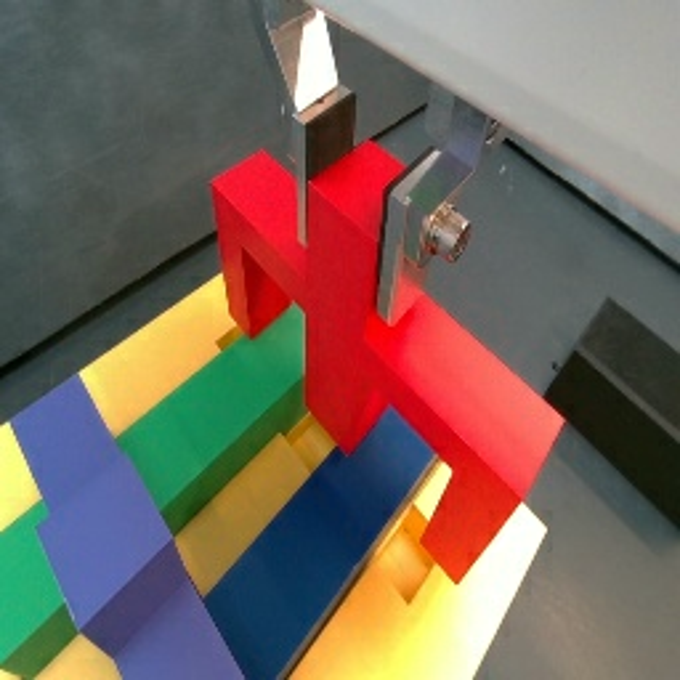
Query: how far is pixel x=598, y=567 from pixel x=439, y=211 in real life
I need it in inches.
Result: 10.3 inches
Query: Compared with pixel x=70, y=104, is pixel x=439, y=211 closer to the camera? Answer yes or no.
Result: yes
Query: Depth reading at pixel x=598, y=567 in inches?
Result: 10.8 inches
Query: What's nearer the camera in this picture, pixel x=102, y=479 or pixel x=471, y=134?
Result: pixel x=471, y=134
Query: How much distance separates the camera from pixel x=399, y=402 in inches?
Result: 5.9 inches
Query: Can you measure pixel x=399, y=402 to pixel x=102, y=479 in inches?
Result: 4.0 inches
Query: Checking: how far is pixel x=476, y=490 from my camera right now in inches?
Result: 5.3 inches
